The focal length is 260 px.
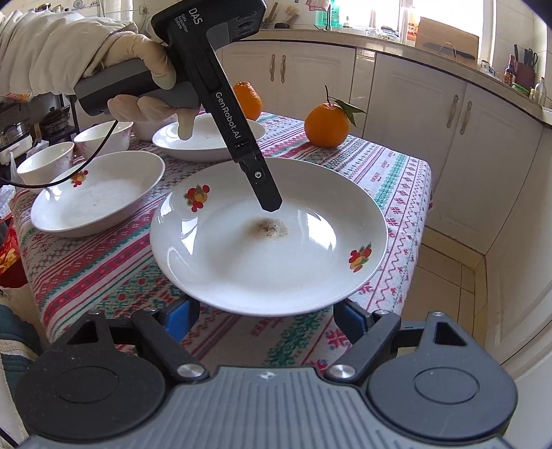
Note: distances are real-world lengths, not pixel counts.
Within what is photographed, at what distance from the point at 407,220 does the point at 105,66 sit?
1.187ft

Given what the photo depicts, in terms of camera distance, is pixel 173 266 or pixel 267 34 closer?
pixel 173 266

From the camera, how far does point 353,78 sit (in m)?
0.885

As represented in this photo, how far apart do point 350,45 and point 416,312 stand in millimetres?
1064

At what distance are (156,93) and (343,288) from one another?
0.682 feet

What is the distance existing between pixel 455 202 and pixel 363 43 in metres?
0.765

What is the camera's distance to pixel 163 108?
186 mm

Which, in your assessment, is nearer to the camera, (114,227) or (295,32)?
(114,227)

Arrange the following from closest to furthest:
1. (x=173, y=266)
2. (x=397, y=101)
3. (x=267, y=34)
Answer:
(x=173, y=266)
(x=397, y=101)
(x=267, y=34)

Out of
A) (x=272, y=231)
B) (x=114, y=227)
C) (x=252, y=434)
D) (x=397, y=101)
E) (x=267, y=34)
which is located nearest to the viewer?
(x=252, y=434)

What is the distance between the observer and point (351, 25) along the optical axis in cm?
109.3

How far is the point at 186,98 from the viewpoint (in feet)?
0.608

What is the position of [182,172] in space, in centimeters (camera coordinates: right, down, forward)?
(-11.9, -9.1, 33.6)

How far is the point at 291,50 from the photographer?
95.1 centimetres

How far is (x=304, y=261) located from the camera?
17.3cm

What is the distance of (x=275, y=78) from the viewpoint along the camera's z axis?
1086mm

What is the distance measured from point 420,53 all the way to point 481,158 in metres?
0.472

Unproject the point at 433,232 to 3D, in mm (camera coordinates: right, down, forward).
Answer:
(770, -23, 1020)

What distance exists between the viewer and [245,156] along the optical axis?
6.49 inches

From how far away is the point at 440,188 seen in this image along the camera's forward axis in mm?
907

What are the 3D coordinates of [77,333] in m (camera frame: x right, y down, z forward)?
(-0.065, 0.032, 0.065)

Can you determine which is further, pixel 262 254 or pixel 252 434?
pixel 262 254

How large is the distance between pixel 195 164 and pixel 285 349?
291 mm
